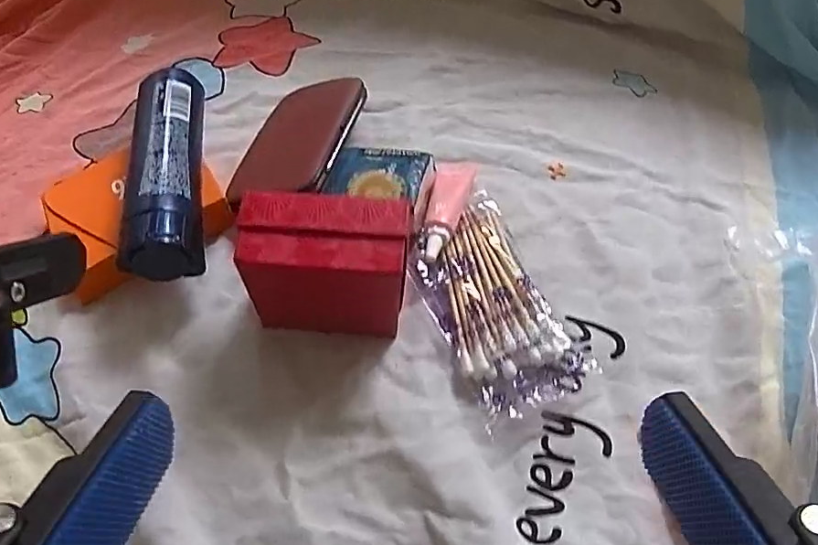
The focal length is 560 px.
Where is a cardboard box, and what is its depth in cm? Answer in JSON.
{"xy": [85, 201], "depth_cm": 28.6}
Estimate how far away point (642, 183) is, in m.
0.33
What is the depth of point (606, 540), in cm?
20.8
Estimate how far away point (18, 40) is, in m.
0.41
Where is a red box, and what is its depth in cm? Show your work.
Location: (319, 262)
Opposite edges: (235, 256), (405, 269)
Size in the image = sqrt((405 - 235)^2 + (269 - 256)^2) = 170 px
Physical size: about 6.7 cm
Distance = focal length * physical size / size in the image = 560 * 6.7 / 170 = 22.1 cm
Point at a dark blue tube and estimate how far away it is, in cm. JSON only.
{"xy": [162, 234], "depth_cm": 23.7}
